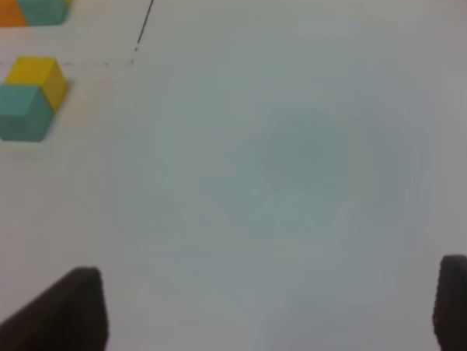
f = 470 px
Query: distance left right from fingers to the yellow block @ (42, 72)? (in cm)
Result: 18.7 left
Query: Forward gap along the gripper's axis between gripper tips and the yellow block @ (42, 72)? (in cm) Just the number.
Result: 35.3
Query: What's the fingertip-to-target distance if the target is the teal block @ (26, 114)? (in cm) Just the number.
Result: 36.5
